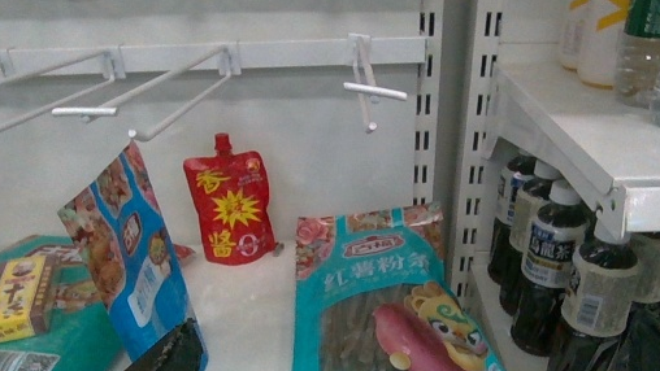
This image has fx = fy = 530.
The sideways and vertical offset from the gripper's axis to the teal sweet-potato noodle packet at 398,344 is 1 inch right and 11 inches down.
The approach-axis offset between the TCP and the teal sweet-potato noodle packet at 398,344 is 11 inches.
